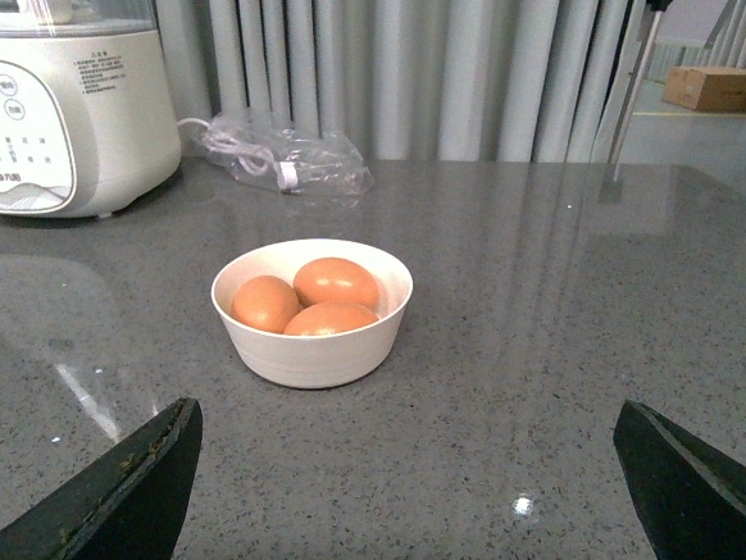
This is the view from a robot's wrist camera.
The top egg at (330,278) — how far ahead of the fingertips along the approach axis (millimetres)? 211 mm
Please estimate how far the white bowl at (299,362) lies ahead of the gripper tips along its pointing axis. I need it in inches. 5.5 in
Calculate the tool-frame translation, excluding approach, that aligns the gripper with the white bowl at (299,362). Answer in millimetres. 40 mm left; 93 mm down
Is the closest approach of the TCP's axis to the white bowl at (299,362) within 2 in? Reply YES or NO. NO
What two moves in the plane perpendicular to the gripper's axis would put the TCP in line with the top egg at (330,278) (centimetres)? 2.7 cm left; 8.0 cm down
